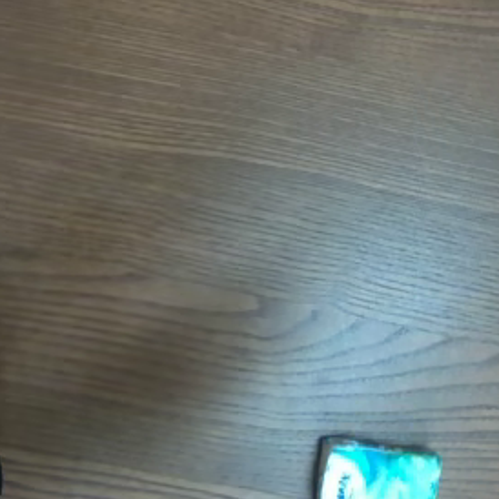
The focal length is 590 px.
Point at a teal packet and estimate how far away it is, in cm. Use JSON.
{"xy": [379, 479], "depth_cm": 36.3}
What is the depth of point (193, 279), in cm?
38.8
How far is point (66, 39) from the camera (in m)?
0.393
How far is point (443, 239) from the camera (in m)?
0.408
